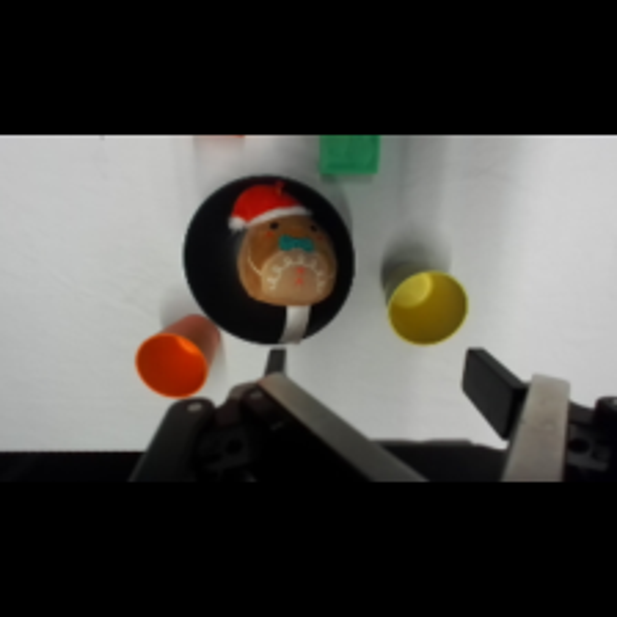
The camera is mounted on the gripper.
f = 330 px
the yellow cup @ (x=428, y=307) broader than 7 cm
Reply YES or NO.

YES

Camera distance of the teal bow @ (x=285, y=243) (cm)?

Roughly 32 cm from the viewpoint.

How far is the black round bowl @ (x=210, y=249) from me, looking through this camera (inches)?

14 in or so.

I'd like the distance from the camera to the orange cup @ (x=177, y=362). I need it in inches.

Depth: 16 in.

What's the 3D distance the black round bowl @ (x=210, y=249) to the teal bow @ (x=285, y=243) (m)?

That's roughly 0.09 m.

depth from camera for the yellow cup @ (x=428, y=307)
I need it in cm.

About 40 cm.

